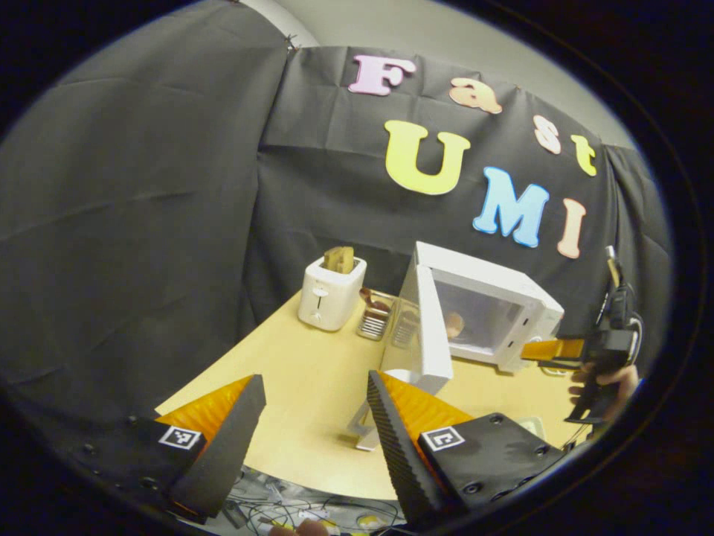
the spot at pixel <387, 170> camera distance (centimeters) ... 84.7
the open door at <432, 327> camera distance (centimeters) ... 27.3
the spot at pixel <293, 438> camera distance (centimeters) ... 28.1
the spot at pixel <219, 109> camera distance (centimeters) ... 51.6
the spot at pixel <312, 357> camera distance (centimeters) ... 49.8
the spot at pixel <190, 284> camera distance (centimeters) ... 63.2
